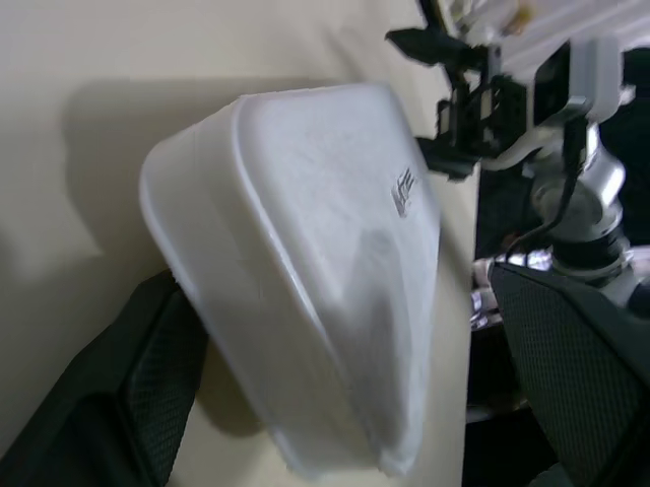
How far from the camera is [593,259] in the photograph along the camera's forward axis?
378 mm

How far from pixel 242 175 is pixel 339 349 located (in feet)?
0.12

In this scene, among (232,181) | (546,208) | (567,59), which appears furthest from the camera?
(546,208)

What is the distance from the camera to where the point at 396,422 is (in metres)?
0.08

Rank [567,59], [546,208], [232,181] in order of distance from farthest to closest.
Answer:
1. [546,208]
2. [567,59]
3. [232,181]

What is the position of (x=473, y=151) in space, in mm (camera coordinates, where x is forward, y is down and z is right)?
(270, -63, 100)

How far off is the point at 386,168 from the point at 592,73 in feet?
0.49

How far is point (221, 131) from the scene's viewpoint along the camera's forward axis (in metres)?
0.07

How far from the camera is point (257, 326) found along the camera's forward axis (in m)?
0.07

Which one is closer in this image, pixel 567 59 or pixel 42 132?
pixel 42 132

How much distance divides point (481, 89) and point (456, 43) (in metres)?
0.04

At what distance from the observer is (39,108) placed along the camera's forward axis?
80 millimetres

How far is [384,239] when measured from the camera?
0.12m

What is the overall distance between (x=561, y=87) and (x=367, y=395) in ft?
0.70

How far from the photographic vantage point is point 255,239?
6.8 centimetres

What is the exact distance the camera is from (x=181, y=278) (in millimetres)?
74

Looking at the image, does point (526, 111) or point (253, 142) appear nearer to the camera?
point (253, 142)

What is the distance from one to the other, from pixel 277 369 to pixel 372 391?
0.064 feet

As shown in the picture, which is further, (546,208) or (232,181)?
(546,208)

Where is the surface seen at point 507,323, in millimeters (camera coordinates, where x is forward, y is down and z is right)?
(92, 18, 42)

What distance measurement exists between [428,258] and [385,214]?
0.116 feet

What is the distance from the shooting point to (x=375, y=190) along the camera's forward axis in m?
0.12

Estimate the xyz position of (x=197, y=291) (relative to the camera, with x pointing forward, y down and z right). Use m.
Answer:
(0.074, 0.009, -0.024)
